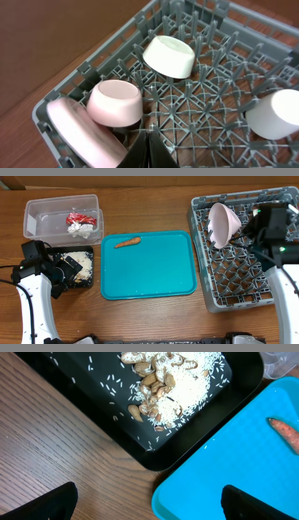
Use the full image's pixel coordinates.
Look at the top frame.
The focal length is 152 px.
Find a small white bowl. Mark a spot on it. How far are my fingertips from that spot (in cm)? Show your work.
Where the fingertips would meet: pixel (148, 138), depth ≈ 9.5 cm
Small white bowl: pixel (169, 55), depth ≈ 29.9 cm
Forward = object depth - fingertip depth = 29.9 - 9.5 = 20.4 cm
Right of the fingertips ≈ 4.2 cm
Down from the fingertips ≈ -8.9 cm
Straight-line distance = √(forward² + right² + down²) = √(20.4² + 4.2² + (-8.9)²) = 22.6 cm
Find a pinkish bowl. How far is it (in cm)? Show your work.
Pixel: (114, 102)
Edge pixels: (87, 103), (142, 103)
Apparent size = 142 - 87 = 55 px
Real size ≈ 10.6 cm
Distance from the camera = focal length · real size / apparent size = 152 · 10.6 / 55 = 29.3 cm
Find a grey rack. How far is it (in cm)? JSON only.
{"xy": [84, 70], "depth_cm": 36.1}
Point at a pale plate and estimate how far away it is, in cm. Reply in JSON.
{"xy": [80, 135], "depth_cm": 19.2}
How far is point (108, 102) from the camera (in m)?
0.272
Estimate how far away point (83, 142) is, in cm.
19.0
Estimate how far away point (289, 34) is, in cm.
29.0
